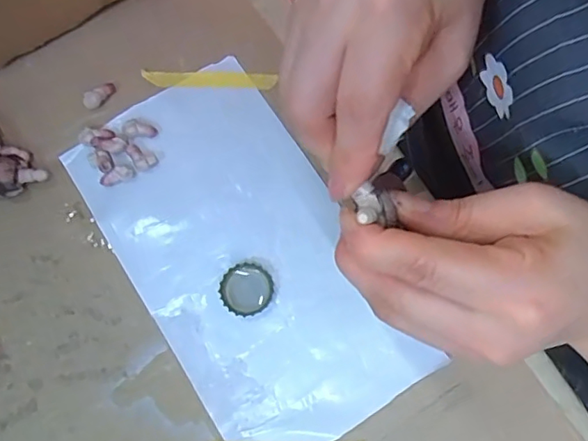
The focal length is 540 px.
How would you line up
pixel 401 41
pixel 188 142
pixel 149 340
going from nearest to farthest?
pixel 401 41 < pixel 149 340 < pixel 188 142

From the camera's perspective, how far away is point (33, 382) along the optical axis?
28.7 cm

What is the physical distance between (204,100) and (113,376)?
0.543 ft

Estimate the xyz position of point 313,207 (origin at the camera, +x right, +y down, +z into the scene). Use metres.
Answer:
(0.011, -0.007, 0.306)

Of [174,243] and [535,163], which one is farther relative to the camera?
[174,243]

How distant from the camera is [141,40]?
0.342 metres

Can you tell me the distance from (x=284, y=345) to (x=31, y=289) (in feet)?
0.465

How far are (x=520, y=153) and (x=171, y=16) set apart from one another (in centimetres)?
22.9

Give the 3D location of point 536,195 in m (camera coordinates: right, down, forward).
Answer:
(0.096, -0.010, 0.214)

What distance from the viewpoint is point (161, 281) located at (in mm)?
300

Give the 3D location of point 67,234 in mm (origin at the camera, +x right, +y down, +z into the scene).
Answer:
(-129, 8, 310)

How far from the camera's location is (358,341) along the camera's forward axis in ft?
0.950

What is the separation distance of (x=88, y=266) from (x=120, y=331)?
41mm

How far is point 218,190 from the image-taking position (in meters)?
0.315

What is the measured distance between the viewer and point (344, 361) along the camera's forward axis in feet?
0.941

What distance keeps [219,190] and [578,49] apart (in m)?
0.193

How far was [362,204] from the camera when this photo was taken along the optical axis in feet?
0.722

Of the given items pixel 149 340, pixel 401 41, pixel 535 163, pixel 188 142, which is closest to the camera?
pixel 401 41

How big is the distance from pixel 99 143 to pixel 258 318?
5.36 inches

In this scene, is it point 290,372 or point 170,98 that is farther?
point 170,98

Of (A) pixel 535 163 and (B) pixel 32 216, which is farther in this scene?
(B) pixel 32 216

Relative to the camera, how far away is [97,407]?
0.928ft

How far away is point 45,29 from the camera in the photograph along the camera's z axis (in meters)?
0.328
